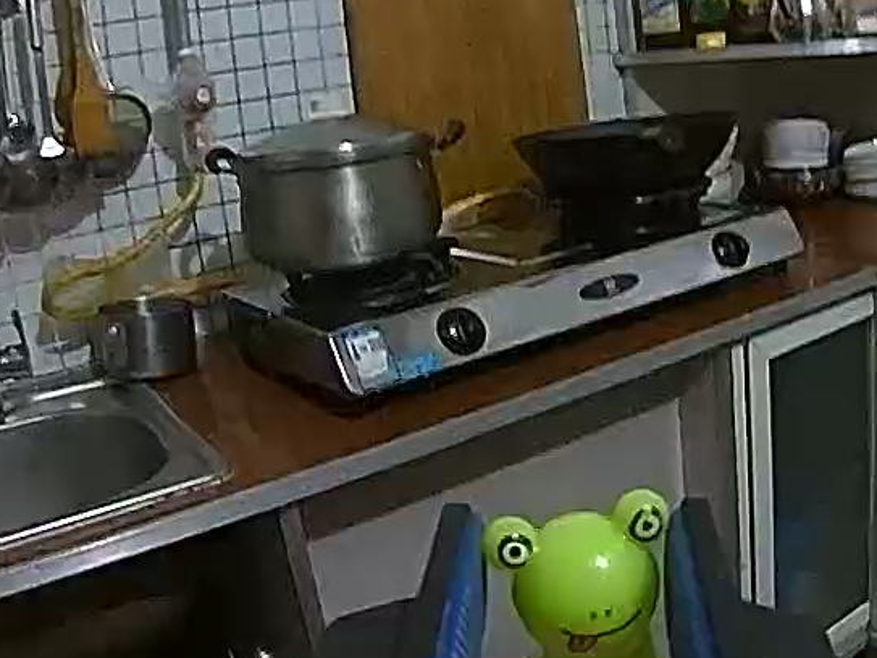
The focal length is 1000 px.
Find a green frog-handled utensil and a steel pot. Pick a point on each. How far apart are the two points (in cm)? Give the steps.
Green frog-handled utensil: at (585, 584), depth ≈ 11.6 cm
Steel pot: at (333, 198), depth ≈ 111.1 cm
Difference in the image plane ≈ 30.5 cm
Depth difference = 111.1 − 11.6 = 99.5 cm
Straight-line distance = √(difference in the image plane² + depth difference²) = √(30.5² + 99.5²) = 104.1 cm
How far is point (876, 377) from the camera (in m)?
1.435
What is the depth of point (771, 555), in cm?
134.7
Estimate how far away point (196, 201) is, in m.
1.347
